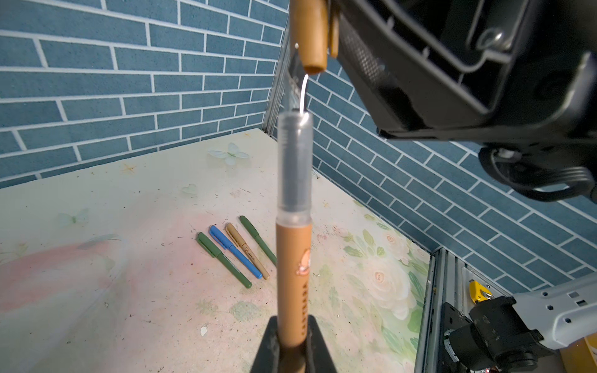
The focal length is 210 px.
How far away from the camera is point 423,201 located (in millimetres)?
624

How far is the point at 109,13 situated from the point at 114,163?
0.254 m

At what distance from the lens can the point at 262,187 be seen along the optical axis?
557 millimetres

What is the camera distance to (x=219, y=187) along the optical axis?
1.659ft

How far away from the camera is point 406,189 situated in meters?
0.636

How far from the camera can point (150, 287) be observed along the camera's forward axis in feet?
1.039

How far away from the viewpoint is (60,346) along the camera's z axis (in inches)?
9.63

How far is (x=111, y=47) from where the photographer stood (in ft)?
1.164

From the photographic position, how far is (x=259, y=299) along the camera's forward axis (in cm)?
35.8

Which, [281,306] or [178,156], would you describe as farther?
[178,156]

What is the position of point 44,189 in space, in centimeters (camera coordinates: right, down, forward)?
(-43.2, -1.9, 36.5)

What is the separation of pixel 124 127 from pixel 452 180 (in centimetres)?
80.1

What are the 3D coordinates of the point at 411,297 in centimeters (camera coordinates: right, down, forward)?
(27.1, 20.6, 47.3)

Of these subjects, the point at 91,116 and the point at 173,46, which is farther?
the point at 173,46

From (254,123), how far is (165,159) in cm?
35.3

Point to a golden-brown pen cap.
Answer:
[312, 35]

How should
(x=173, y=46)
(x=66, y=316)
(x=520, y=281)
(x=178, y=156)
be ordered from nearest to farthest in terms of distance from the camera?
(x=66, y=316), (x=173, y=46), (x=178, y=156), (x=520, y=281)

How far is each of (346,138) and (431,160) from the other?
24.7 centimetres
